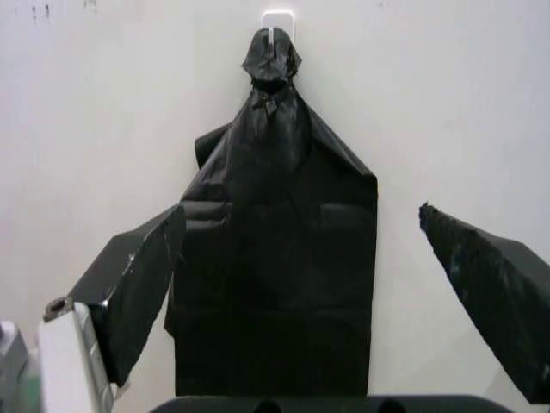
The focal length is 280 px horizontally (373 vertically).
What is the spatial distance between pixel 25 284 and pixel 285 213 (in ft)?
1.77

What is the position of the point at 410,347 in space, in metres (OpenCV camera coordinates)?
(0.183, 0.142, 0.375)

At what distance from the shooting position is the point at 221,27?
39.7cm

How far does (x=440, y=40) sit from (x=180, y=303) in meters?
0.44

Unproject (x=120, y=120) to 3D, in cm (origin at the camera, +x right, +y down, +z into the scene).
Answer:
(-25.4, -10.6, 45.4)

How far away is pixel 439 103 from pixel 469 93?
1.30 inches

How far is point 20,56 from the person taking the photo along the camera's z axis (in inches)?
19.44

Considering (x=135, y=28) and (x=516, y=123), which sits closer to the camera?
(x=516, y=123)

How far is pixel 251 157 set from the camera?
39.3 cm

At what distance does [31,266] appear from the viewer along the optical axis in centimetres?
53.1

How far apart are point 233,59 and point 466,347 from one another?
426mm

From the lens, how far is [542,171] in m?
0.32

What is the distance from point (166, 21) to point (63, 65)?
20.9cm

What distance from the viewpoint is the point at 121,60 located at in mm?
443

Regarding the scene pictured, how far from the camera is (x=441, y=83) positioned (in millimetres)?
340

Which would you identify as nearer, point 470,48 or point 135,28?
point 470,48

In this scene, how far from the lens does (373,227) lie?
34.1 cm

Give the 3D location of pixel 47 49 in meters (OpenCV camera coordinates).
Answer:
(-0.394, -0.204, 0.477)

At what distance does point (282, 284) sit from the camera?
385 mm

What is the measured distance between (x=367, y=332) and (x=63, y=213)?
536 millimetres
